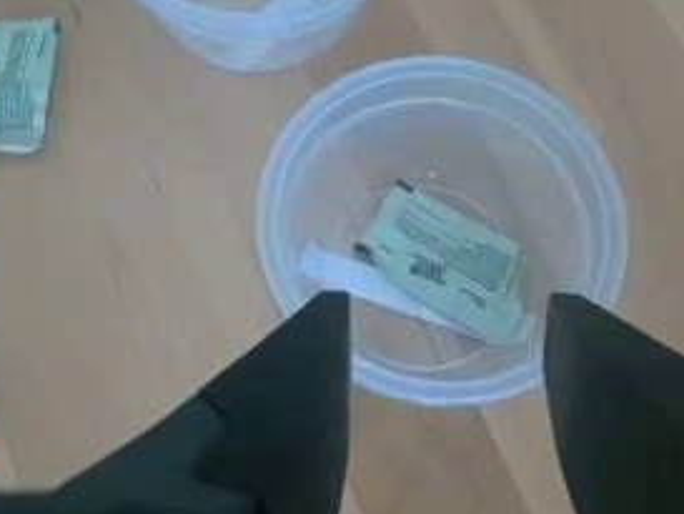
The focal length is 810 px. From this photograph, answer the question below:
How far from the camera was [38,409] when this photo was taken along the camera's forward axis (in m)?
0.26

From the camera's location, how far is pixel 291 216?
0.24 metres

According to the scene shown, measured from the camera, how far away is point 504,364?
25.9 cm

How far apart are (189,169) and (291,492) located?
0.23 m

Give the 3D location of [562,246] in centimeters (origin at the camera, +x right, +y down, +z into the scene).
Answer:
(7.2, -0.3, 26.1)

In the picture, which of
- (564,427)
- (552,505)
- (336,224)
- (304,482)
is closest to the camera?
(304,482)

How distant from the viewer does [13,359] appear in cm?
26.3

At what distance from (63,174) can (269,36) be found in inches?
3.59

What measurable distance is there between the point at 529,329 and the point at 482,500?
56 millimetres

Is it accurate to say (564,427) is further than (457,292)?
No

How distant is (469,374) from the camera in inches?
10.27

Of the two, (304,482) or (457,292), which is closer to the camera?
(304,482)

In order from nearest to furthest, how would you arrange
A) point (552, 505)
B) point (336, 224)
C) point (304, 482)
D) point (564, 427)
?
1. point (304, 482)
2. point (564, 427)
3. point (552, 505)
4. point (336, 224)

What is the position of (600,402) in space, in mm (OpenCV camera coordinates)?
(27, 15, 85)

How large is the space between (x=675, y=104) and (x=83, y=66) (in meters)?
0.23

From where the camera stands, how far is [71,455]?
0.25m

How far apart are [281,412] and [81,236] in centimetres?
22.5

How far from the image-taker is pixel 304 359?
0.08 meters

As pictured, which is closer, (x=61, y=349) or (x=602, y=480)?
(x=602, y=480)

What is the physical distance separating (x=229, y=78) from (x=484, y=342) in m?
0.14

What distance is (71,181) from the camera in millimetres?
286

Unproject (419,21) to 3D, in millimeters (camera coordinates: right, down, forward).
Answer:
(31, -93, 314)

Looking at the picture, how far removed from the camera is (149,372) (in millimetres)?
262
